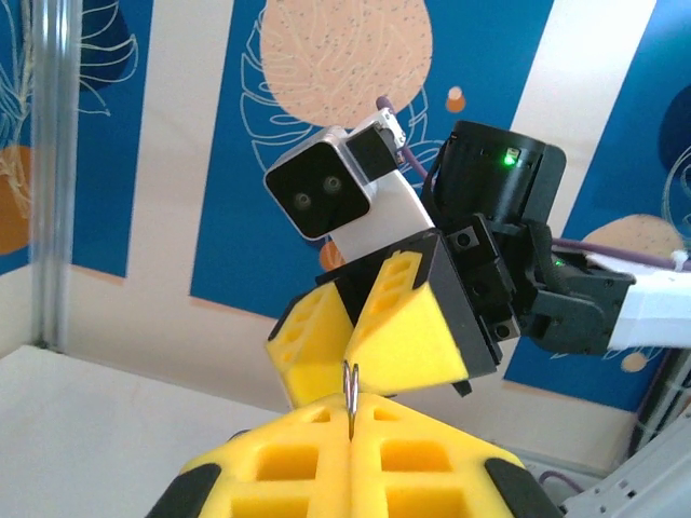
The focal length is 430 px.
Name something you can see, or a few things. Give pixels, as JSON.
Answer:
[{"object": "ring", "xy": [349, 386]}]

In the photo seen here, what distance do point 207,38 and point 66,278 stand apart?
0.46 meters

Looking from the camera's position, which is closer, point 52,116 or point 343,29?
point 343,29

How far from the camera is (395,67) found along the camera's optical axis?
0.59 m

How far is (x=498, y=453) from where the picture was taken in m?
0.07

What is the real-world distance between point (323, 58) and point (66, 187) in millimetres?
448

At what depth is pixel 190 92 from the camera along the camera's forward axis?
24.32 inches

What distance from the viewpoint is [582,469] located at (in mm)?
724

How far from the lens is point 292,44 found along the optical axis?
1.931 feet

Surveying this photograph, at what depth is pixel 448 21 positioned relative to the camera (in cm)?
56.4

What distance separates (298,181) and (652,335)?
10.33 inches

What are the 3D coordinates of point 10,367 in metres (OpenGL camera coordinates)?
(-0.502, -0.163, -0.628)

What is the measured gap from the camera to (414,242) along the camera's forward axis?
18.1 cm

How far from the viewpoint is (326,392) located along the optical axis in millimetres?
156

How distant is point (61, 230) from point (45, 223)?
23mm

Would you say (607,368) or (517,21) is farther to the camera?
(607,368)

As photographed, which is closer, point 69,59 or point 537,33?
point 537,33

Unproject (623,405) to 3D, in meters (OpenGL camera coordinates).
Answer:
(0.461, -0.245, -0.700)
